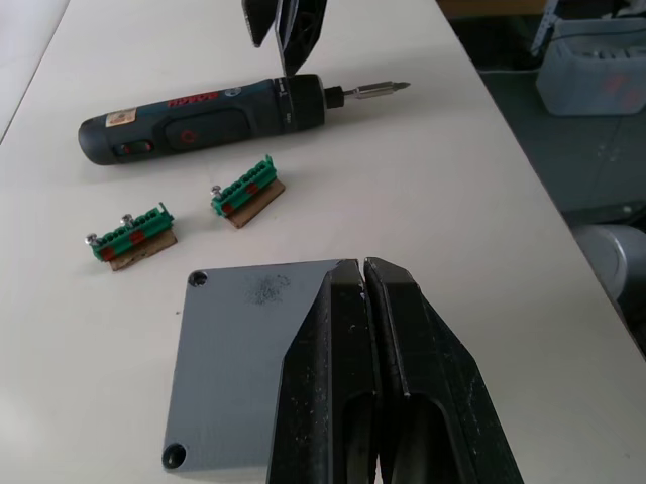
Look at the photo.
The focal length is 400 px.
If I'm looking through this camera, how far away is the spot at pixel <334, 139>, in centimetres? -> 29.0 centimetres.
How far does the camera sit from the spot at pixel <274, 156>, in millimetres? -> 284 millimetres.
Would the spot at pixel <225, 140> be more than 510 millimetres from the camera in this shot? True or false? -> False.
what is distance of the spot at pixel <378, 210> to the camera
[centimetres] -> 25.2 centimetres.
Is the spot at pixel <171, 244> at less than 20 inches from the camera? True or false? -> True.
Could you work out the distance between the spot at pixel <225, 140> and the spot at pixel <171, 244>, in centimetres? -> 8.6 centimetres.
